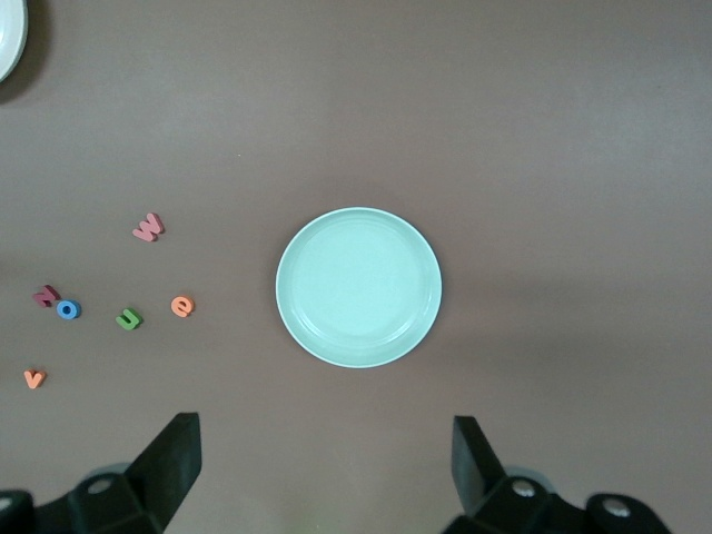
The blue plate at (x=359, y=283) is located 37 cm from the end effector's fingertips.
